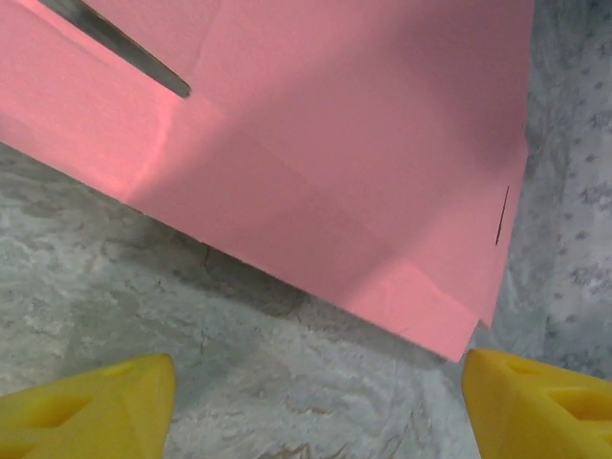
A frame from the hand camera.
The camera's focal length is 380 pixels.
The gripper's remaining advance to be level with the sheet @ (316, 143) is 3.7 cm.
From the hand camera's perspective, the sheet @ (316, 143) is offset from the gripper centerline by 4.8 cm up.
